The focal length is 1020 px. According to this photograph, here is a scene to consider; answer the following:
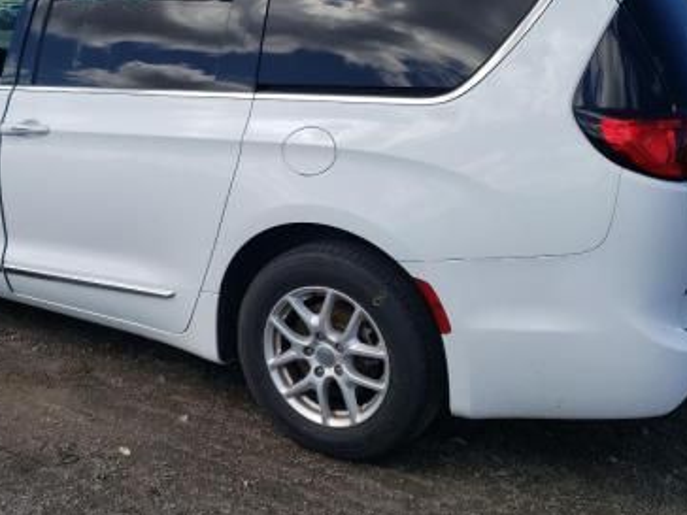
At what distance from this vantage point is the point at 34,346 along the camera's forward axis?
4664mm

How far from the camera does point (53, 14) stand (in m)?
4.23

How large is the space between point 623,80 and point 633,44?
127mm

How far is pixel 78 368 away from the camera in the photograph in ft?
14.5

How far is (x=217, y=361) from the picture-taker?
3937 millimetres

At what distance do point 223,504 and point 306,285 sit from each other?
0.78 meters

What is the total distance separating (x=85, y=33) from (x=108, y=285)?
1065mm

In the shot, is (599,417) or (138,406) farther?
(138,406)

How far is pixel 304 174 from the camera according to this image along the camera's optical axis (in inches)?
138

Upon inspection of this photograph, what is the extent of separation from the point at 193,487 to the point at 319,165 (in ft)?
3.86

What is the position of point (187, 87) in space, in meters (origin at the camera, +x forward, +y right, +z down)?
(3.82, -0.59, -0.65)

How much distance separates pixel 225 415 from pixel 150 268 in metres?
0.65

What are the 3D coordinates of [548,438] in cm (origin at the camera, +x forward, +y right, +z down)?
(399, 77, 68)

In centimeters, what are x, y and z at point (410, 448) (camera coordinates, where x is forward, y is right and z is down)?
(381, 24, 69)

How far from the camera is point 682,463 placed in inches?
152

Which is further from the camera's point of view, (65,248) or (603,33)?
(65,248)

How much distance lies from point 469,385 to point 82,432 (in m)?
1.47

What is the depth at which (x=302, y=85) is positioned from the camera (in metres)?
3.58

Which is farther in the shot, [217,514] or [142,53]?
[142,53]

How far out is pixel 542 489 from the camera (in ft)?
11.9

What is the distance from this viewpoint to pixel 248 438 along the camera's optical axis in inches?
152
